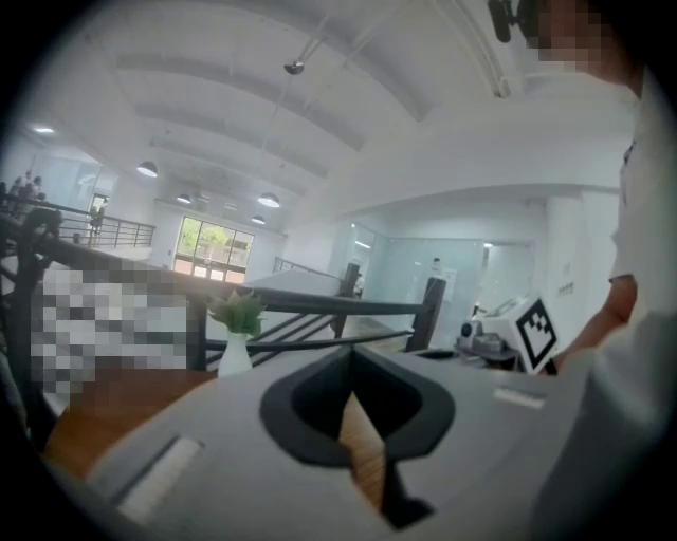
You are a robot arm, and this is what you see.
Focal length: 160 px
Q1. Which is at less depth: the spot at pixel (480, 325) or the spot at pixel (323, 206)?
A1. The spot at pixel (480, 325)

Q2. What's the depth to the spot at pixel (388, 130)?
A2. Approximately 7.8 ft

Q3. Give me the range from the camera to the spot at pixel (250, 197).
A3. Approximately 17.4 ft

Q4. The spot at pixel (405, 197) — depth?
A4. Approximately 6.1 ft

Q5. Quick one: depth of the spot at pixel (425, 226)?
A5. Approximately 12.4 ft

